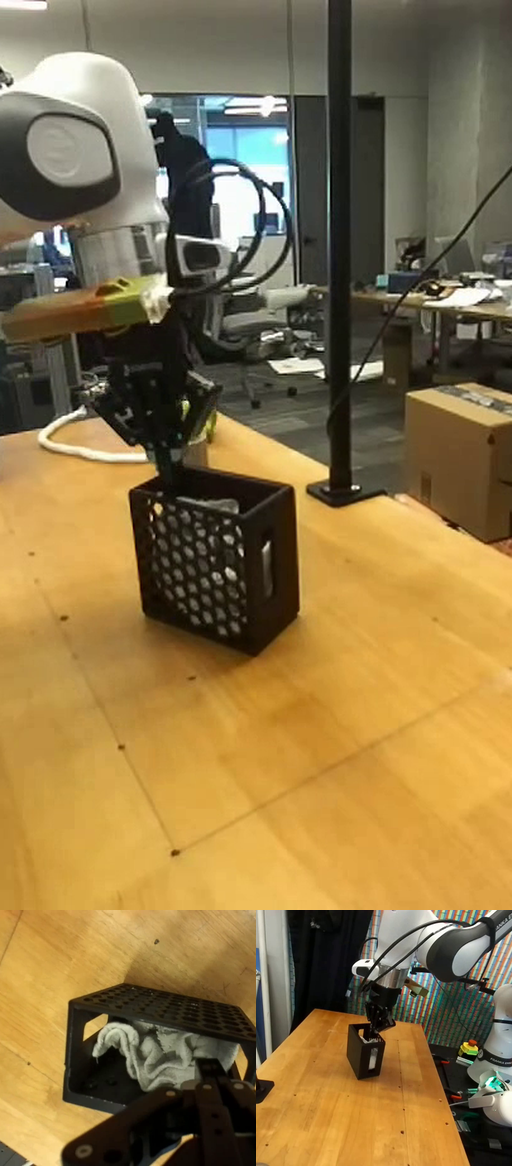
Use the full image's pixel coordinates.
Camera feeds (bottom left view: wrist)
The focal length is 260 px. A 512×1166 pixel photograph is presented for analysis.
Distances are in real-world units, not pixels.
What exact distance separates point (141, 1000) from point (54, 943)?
0.471ft

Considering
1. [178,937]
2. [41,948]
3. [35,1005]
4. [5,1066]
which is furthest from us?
[5,1066]

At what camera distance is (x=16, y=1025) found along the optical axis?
1.167 feet

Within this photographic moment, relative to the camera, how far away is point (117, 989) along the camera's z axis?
0.26 m

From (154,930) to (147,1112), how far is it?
223 millimetres

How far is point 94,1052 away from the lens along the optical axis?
0.761ft

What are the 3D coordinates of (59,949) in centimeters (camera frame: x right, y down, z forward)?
(-7.7, -10.0, 30.9)

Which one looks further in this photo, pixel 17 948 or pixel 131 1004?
pixel 17 948

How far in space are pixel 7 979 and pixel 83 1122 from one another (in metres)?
0.21

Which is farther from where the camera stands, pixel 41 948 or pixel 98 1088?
pixel 41 948

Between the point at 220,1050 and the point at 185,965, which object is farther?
the point at 185,965

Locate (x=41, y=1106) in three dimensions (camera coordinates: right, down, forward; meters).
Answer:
(-0.120, 0.097, 0.387)

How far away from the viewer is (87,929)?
29.4 cm

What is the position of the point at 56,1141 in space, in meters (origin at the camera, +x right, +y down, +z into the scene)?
(-0.104, 0.153, 0.401)

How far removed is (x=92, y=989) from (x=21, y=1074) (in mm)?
163

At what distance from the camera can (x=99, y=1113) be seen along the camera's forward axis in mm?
366

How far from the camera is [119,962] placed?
0.969 feet

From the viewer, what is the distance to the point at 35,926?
30.8 cm

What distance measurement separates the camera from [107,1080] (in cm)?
22.4

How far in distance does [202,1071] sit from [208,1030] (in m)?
0.04

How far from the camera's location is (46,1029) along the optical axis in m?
0.35

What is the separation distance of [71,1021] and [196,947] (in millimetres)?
157

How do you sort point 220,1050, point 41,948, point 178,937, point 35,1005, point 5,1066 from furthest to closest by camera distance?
point 5,1066
point 35,1005
point 41,948
point 178,937
point 220,1050
